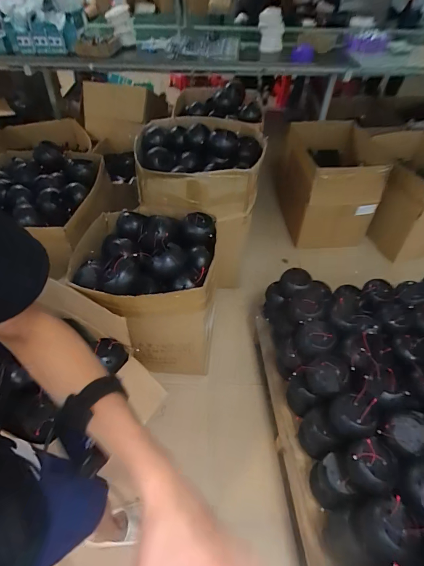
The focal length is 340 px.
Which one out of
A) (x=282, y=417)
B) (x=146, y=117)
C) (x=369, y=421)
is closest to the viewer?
(x=369, y=421)

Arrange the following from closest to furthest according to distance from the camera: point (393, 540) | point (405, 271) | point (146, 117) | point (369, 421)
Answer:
point (393, 540) < point (369, 421) < point (405, 271) < point (146, 117)

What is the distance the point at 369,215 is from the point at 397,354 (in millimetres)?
865

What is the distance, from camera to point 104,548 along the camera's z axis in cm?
104.3

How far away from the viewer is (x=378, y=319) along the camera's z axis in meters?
1.273

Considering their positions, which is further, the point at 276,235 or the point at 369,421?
the point at 276,235

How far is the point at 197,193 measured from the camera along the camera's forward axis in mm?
1354

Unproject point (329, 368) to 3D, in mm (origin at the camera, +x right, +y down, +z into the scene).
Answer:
(375, 273, 1075)

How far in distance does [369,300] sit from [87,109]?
2.090m

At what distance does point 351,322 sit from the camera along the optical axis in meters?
1.207

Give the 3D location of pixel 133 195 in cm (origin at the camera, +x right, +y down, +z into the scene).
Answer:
(-38.2, -42.8, 164.5)

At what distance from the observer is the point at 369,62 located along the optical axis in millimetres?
2106

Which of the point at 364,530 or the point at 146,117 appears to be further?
the point at 146,117

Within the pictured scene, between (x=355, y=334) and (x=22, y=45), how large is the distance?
8.183ft

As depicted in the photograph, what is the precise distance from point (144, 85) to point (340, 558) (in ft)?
7.983

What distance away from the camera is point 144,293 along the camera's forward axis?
1.080 meters

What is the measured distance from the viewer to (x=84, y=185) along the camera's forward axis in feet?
4.684

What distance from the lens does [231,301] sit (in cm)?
172.2

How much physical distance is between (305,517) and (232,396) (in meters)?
0.544

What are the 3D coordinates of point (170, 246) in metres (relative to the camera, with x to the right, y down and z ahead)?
(-0.133, -0.117, 1.086)

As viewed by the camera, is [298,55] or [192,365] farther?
[298,55]

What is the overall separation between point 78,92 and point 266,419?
245.3 cm

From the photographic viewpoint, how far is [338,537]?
90.1 centimetres
